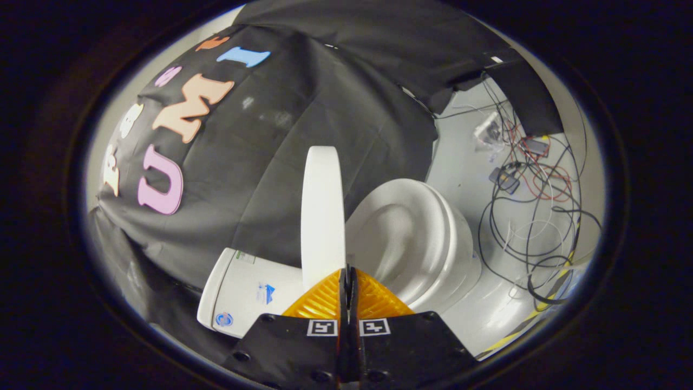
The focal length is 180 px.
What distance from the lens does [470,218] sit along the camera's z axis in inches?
20.83

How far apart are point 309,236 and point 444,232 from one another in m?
0.182

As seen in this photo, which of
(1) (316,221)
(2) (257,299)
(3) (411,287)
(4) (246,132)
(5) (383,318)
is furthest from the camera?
(4) (246,132)

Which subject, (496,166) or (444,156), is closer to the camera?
(496,166)

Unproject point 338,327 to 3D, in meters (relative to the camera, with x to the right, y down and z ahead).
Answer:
(-0.006, 0.066, 0.062)

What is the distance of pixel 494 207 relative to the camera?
44.6 cm

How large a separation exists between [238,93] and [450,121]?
111.6 cm

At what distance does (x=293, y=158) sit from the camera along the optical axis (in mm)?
684

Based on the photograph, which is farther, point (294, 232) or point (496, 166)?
point (294, 232)

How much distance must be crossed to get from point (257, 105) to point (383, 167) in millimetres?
667

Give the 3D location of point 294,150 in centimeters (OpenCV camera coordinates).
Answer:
(-23.2, -24.6, 68.2)

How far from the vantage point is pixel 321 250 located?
0.459 ft

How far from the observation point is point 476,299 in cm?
34.0

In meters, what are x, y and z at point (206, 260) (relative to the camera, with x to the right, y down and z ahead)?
(-0.634, 0.293, 0.543)

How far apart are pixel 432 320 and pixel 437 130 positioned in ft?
3.664

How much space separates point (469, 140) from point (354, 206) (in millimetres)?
659

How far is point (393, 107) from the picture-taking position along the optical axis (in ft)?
2.593

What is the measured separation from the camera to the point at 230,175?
585 millimetres

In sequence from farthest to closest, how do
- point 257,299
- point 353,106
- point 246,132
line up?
point 353,106, point 246,132, point 257,299

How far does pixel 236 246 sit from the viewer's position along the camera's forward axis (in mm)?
609

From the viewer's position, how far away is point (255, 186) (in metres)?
0.633

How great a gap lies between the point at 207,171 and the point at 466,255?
2.815 ft

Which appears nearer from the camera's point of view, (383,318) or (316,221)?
(383,318)
